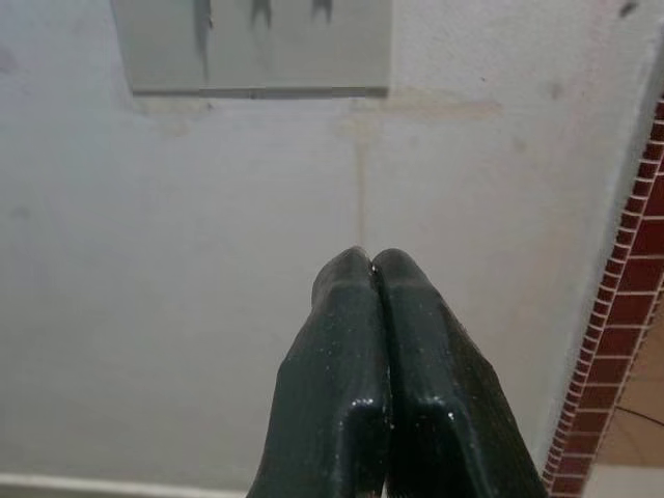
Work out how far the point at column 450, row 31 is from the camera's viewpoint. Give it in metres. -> 0.425
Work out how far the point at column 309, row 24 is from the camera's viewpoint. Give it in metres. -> 0.430
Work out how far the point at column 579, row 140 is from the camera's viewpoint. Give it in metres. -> 0.461
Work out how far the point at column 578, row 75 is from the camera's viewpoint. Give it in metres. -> 0.432
